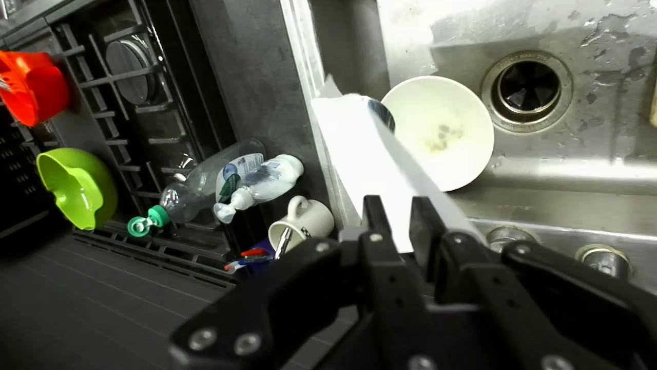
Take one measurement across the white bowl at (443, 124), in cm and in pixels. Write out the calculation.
Physical size ≈ 16.8 cm
Opposite edges: (406, 80), (482, 171)
Size in pixels = √((482 - 406)² + (171 - 80)²) = 119 px
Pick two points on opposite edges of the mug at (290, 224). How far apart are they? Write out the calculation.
Physical size ≈ 10.8 cm
Opposite edges: (268, 233), (328, 209)
Size in pixels = √((328 - 268)² + (233 - 209)²) = 65 px
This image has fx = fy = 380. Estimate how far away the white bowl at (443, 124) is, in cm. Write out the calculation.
Distance from the camera = focal length · physical size / size in pixels = 380 · 16.8 / 119 = 53.6 cm
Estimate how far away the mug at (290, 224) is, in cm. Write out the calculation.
Distance from the camera = focal length · physical size / size in pixels = 380 · 10.8 / 65 = 63.1 cm
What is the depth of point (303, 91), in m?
0.559
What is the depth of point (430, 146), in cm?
60.1
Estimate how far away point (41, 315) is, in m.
0.866
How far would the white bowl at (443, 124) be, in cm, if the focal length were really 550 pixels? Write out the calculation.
Distance from the camera = focal length · physical size / size in pixels = 550 · 16.8 / 119 = 77.6 cm
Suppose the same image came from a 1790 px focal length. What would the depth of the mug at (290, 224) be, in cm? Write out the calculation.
Distance from the camera = focal length · physical size / size in pixels = 1790 · 10.8 / 65 = 297.4 cm
